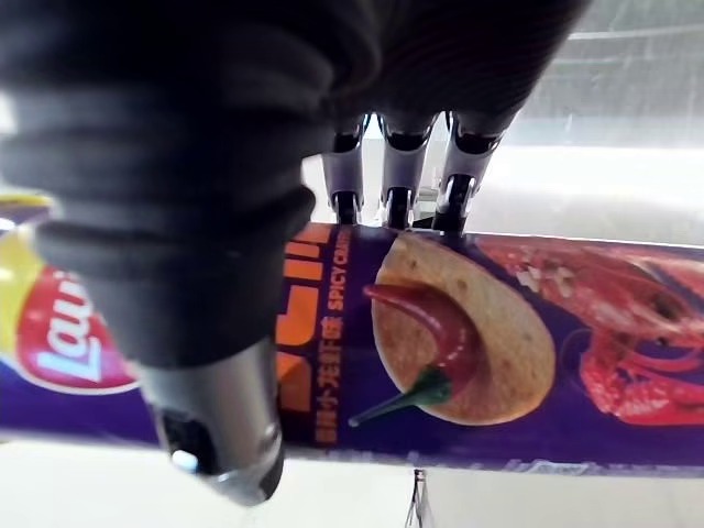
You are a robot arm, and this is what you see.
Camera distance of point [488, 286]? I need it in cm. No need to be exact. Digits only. 10
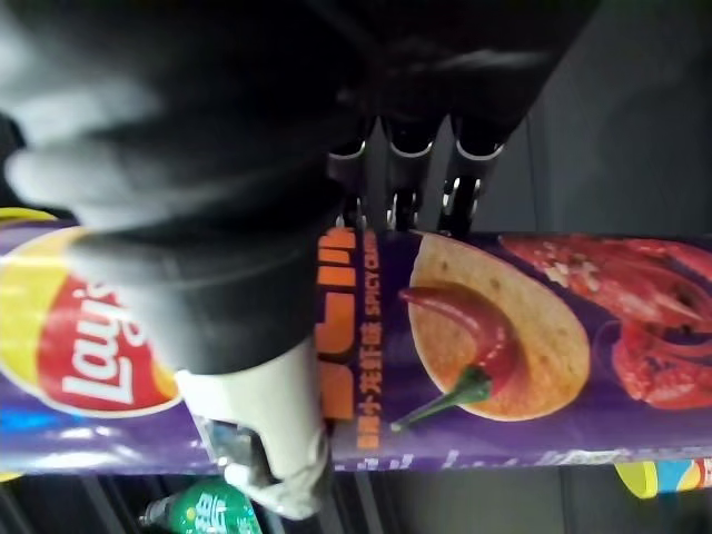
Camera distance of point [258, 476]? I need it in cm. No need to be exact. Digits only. 7
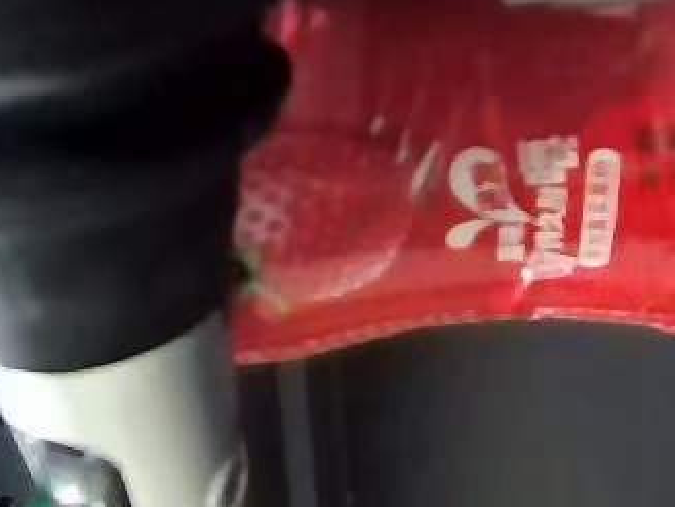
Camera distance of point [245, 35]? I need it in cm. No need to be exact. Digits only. 6
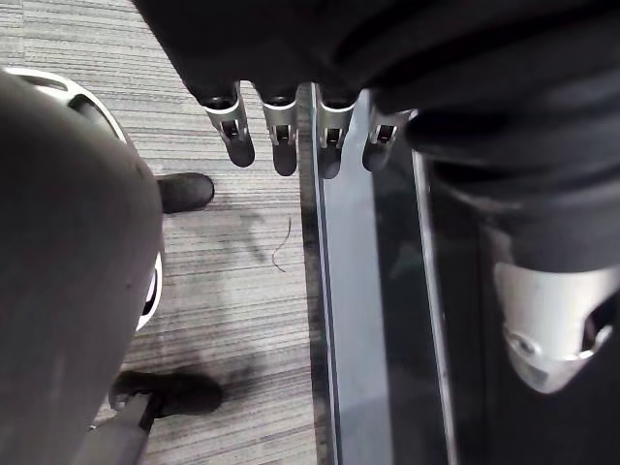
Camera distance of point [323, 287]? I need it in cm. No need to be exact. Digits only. 48
